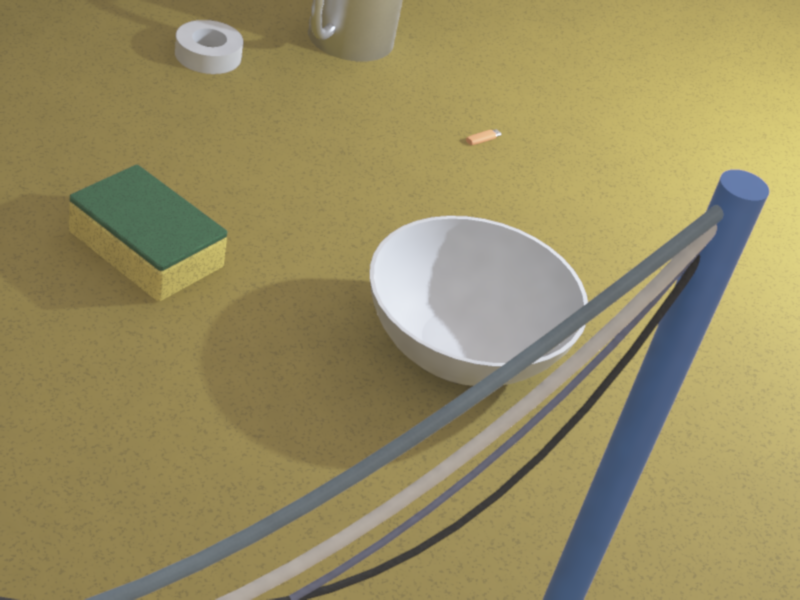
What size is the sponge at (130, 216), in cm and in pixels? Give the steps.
True size ≈ 11.1 cm
Opposite edges: (90, 185), (204, 275)
Size in pixels = √((204 − 90)² + (275 − 185)²) = 145 px
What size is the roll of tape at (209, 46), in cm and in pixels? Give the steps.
True size ≈ 5.9 cm
Opposite edges: (176, 42), (241, 51)
Size in pixels = √((241 − 176)² + (51 − 42)²) = 66 px
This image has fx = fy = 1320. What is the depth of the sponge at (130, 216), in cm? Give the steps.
Distance = focal length × true size ÷ size in pixels = 1320 × 11.1 ÷ 145 = 101.0 cm
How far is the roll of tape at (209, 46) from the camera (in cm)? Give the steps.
Distance = focal length × true size ÷ size in pixels = 1320 × 5.9 ÷ 66 = 118.0 cm
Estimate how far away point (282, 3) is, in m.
1.317
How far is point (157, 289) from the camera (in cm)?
95.8
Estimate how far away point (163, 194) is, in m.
1.003
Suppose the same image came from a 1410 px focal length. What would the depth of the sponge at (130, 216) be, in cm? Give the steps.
Distance = focal length × true size ÷ size in pixels = 1410 × 11.1 ÷ 145 = 107.9 cm
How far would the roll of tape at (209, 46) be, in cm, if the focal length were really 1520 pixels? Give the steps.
Distance = focal length × true size ÷ size in pixels = 1520 × 5.9 ÷ 66 = 135.9 cm
